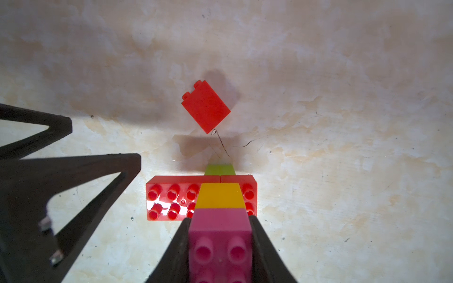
If the photo were read like a map with north at the top, which of the loose red brick at 205,110 or the long red brick at 171,198 would be further north?
the loose red brick
If the gripper ignored the item closer to the image's top edge, which of the pink lego brick at 220,242 or the yellow brick at 220,196 would it pick?
the pink lego brick
Moving straight at a fixed speed, which of the long red brick at 171,198 or the pink lego brick at 220,242 would take the camera fewer seconds to touch?
the pink lego brick
